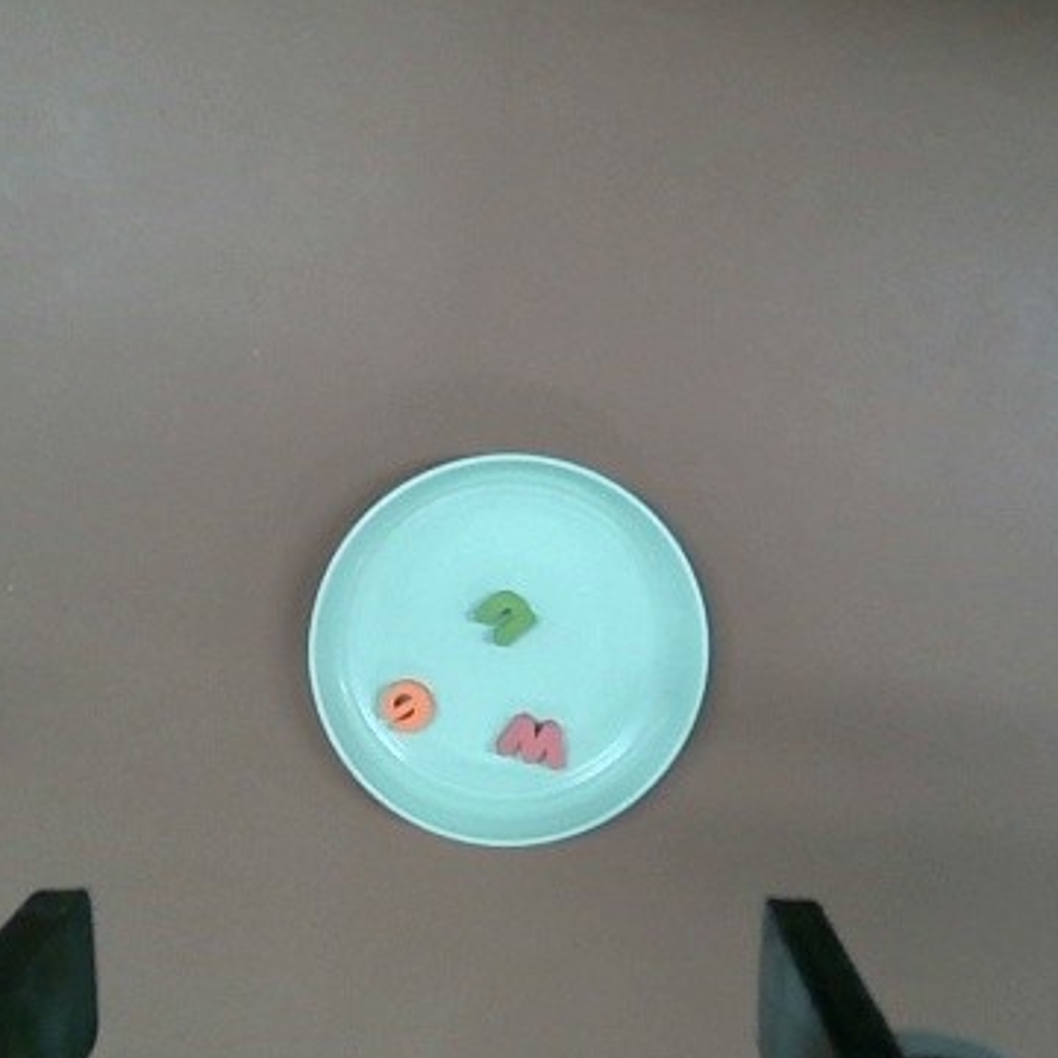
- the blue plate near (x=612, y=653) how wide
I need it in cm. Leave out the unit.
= 19.8
